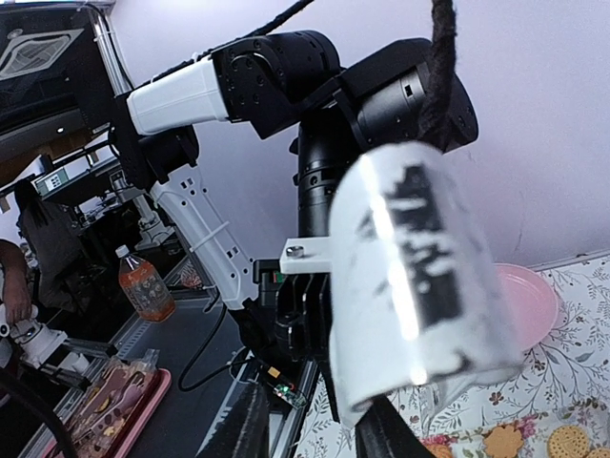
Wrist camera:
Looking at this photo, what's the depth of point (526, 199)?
48.2 centimeters
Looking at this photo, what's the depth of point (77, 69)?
57.2 centimeters
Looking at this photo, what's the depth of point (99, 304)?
257.7 centimeters
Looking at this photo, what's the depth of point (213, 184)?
64.8 centimeters
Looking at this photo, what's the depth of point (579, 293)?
37.7 centimeters
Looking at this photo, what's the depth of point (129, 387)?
45.3 centimeters
